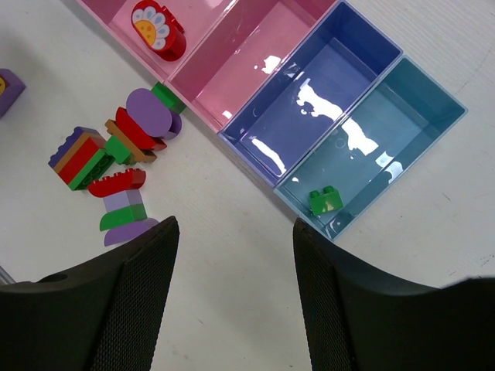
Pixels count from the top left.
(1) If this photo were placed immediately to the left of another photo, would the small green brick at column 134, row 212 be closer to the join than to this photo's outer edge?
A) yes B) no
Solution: B) no
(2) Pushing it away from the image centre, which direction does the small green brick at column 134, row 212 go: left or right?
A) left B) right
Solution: A) left
